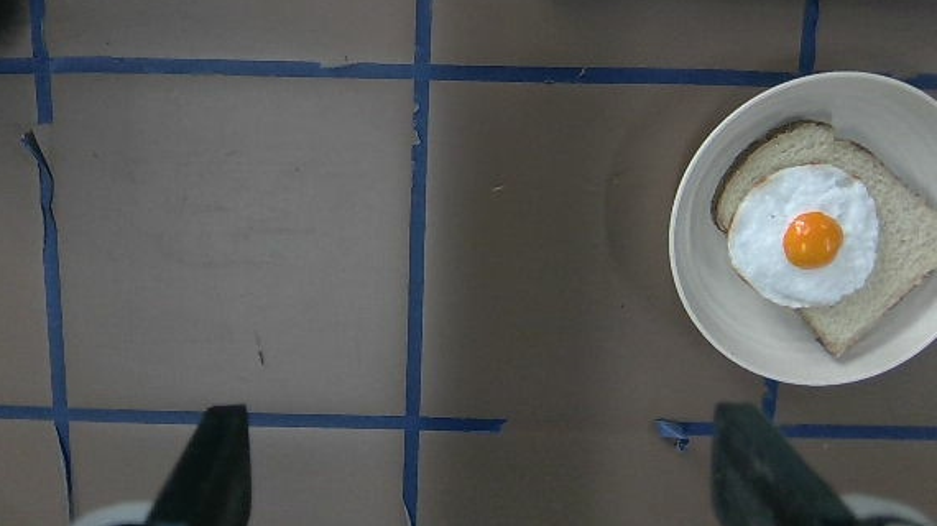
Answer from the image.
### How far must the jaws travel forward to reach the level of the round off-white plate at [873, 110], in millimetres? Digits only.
318

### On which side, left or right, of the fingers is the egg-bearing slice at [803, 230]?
right

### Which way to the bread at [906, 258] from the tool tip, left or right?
right

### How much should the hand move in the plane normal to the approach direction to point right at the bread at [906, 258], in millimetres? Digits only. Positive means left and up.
-292, -46

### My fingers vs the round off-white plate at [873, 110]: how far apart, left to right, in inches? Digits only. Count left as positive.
-10.5

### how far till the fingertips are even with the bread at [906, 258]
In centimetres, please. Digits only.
31.4

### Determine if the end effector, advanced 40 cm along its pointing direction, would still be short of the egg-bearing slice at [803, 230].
No.

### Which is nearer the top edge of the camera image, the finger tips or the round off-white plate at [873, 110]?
The round off-white plate at [873, 110].

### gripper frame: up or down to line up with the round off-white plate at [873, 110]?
up

